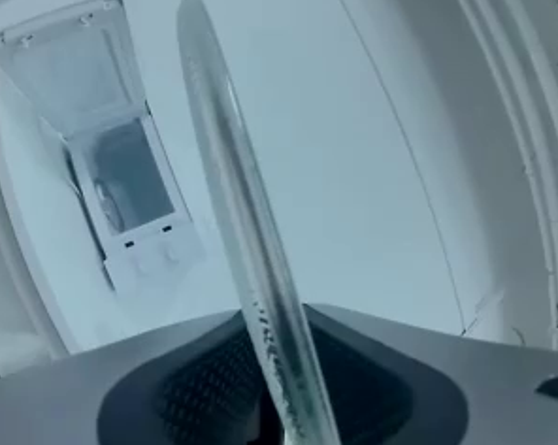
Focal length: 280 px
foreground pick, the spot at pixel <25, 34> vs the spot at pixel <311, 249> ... the spot at pixel <25, 34>
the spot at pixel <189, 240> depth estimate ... 715 mm
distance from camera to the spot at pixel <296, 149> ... 1189 mm
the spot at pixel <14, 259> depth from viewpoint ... 366 mm
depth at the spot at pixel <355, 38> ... 1287 mm
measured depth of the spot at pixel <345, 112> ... 1272 mm
